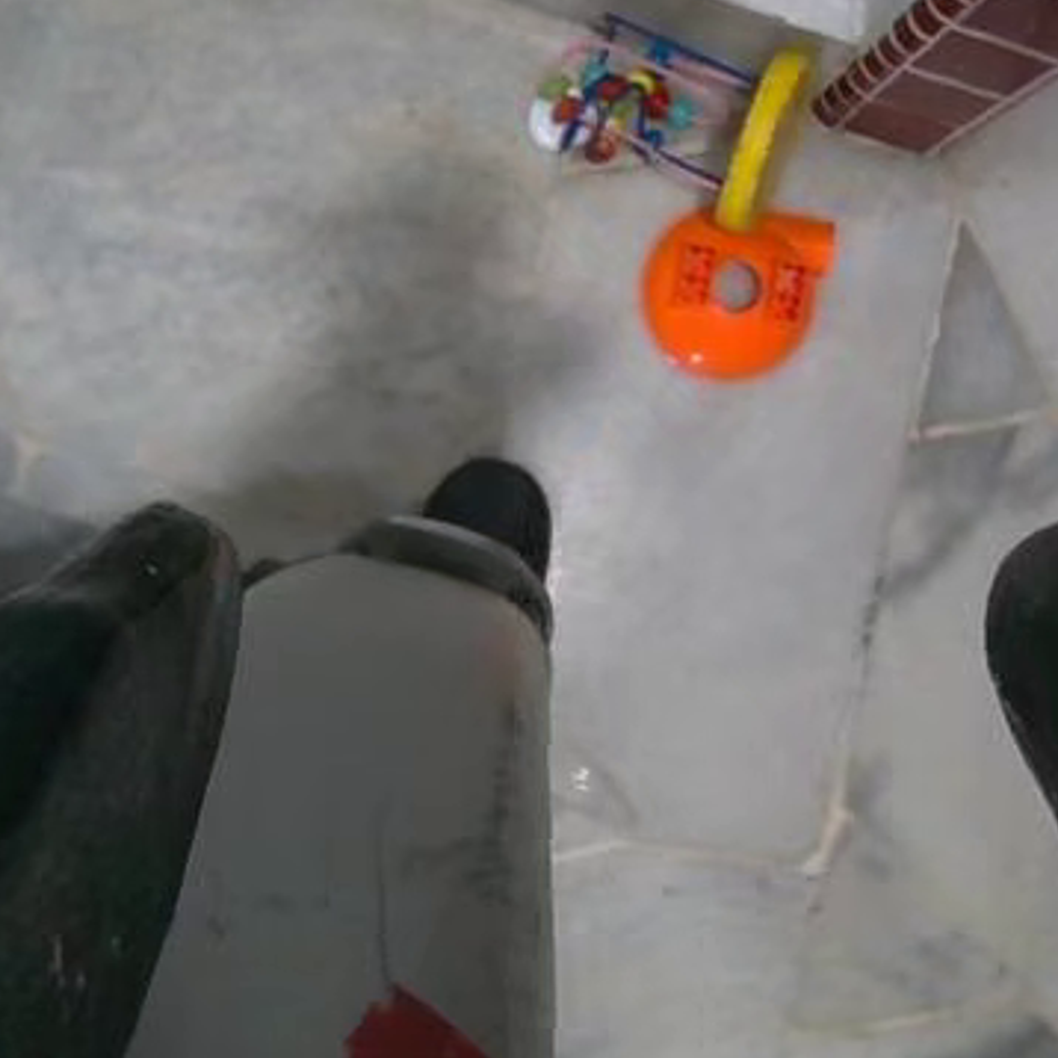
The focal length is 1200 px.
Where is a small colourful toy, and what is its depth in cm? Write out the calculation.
Position in the image: (734, 270)
Edge pixels: (623, 18), (809, 323)
Apparent span = sqrt((809 - 623)^2 + (323 - 18)^2) = 357 px
Real span ≈ 17.5 cm
Distance = focal length * real span / apparent span = 1200 * 17.5 / 357 = 58.8 cm
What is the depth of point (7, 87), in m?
0.608
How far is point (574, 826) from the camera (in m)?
0.638
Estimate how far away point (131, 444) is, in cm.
62.2
